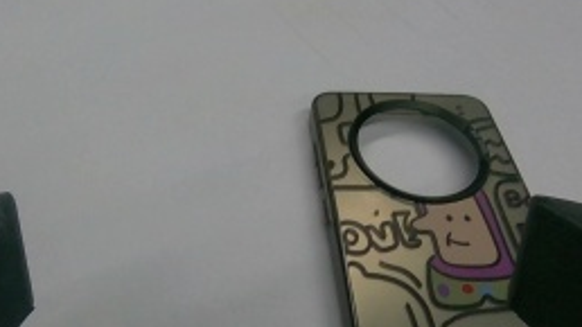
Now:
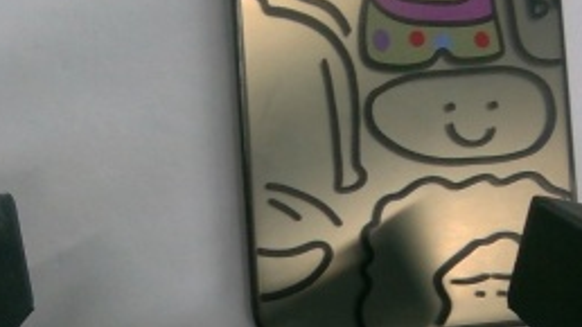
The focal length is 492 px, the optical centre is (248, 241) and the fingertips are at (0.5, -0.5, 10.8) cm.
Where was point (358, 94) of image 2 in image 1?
[434, 325]
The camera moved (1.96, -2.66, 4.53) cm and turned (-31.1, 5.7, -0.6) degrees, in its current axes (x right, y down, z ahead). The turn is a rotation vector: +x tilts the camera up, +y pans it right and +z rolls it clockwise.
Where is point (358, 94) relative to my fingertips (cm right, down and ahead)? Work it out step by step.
Match in image 1: (434, 325)
Lens distortion: small
Without the rotation = (434, 325) rotated by (31.1, -5.7, 0.6) degrees = (388, 51)
Shift in y = 51 − 94 = -43 px
Pixels from centre = 51 − 241 = -190 px
Depth = (focal length × move down − pixels from centre × move ahead) ÷ shift = (492 × (-2.66) − (-190) × 4.53) ÷ (-43) = (-1308.72 − (-860.7)) ÷ (-43) = -448.02 ÷ (-43) = 10.4 cm
Right of the camera = (x − centre x) × depth ÷ focal length = (358 − 248) × 10.4 ÷ 492 = 2.3 cm
Down from the camera = (y − centre y) × depth ÷ focal length = (94 − 241) × 10.4 ÷ 492 = -3.1 cm
From the fingertips = (right, down, depth) − fingertips = (2.3, -3.1, 10.4) − (0.5, -0.5, 10.8) = (1.8, -2.6, -0.4) cm
Would closing now pinch that exact spot? no
